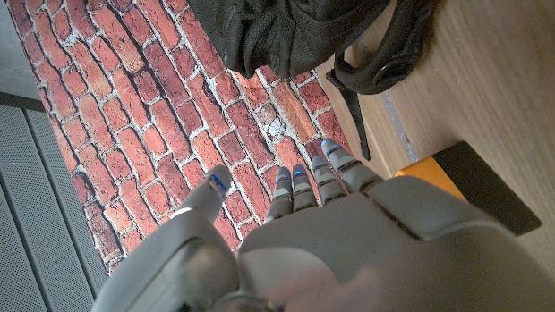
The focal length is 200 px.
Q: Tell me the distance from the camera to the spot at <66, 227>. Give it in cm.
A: 118.9 cm
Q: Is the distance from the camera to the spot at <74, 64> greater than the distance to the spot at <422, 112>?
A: yes
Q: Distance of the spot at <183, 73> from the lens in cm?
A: 59.8 cm
